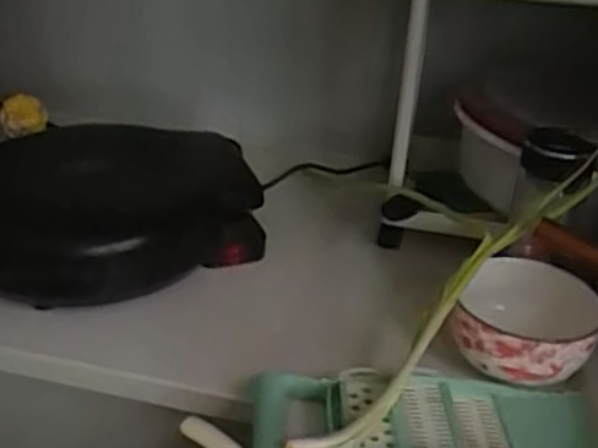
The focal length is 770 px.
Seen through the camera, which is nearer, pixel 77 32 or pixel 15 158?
pixel 15 158

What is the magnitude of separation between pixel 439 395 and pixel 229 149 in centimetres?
36.2

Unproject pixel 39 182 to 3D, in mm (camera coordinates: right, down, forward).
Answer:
(-248, -39, 736)

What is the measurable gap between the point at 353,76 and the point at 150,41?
284mm

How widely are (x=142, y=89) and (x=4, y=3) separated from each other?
0.691 feet

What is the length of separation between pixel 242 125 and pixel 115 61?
188 millimetres

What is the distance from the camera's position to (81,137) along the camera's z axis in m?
0.805

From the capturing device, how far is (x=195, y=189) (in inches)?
28.93

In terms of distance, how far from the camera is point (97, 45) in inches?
39.80

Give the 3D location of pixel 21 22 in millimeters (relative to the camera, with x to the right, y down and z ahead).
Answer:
(-371, -269, 1029)

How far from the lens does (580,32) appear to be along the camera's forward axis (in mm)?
685

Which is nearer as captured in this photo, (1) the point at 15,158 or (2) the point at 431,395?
(2) the point at 431,395

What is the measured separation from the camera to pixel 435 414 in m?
0.599

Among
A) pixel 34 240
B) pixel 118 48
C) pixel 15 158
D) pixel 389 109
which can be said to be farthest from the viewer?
pixel 118 48

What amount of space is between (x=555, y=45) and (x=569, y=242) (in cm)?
20.1

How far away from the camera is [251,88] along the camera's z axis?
3.116 ft

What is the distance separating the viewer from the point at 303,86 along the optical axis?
35.50 inches

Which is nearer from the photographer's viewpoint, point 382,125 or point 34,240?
point 34,240

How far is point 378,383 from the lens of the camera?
2.018 feet

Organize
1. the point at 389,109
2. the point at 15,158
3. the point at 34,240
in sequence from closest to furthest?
the point at 34,240
the point at 15,158
the point at 389,109

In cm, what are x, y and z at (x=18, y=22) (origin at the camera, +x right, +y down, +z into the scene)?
(-37.4, -26.9, 102.9)

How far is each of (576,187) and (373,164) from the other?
0.342 meters

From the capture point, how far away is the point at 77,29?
1004mm
